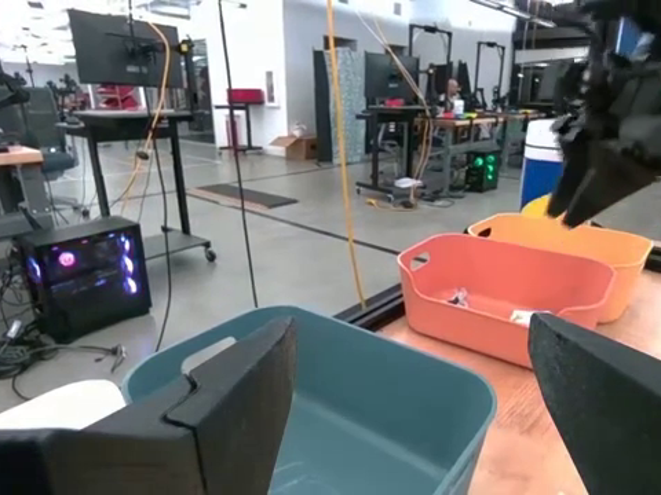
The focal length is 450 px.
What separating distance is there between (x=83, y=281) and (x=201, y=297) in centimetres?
51.0

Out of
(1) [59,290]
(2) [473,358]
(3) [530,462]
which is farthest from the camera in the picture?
(1) [59,290]

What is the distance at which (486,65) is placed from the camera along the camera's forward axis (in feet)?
14.544

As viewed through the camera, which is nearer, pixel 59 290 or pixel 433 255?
pixel 433 255

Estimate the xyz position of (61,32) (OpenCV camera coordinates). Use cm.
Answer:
(-198.8, -159.9, 348.1)

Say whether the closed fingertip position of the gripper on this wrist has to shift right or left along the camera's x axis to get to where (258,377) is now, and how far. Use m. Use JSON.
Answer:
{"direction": "left", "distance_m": 0.032}

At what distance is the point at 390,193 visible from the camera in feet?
12.748

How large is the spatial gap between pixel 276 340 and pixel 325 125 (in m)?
4.954

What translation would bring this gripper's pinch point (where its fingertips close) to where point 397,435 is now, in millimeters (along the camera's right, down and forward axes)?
(28, 113, 202)

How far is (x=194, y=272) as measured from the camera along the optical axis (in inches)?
98.64

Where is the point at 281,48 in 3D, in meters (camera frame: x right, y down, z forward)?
(-0.491, -2.045, 4.651)

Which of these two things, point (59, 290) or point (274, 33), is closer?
point (59, 290)

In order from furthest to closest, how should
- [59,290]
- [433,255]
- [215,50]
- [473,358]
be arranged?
[215,50]
[59,290]
[433,255]
[473,358]

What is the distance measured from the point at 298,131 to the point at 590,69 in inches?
188.95

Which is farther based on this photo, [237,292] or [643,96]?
[237,292]

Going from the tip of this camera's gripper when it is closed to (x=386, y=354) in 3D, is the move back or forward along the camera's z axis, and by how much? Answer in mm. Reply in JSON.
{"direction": "forward", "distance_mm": 200}

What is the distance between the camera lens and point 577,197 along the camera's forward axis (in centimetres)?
36.8

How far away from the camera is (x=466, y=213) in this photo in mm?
3440

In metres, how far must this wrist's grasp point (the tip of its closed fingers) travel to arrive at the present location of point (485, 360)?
0.345

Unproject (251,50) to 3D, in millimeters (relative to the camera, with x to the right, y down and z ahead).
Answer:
(-832, -2106, 4849)

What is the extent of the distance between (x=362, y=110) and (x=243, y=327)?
3.854 meters

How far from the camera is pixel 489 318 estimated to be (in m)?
0.401

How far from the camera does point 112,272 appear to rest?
1.969m

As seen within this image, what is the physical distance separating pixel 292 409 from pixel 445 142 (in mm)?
3760

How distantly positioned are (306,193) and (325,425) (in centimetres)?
367.9

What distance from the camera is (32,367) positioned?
5.738ft

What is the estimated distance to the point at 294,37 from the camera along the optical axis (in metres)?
4.735
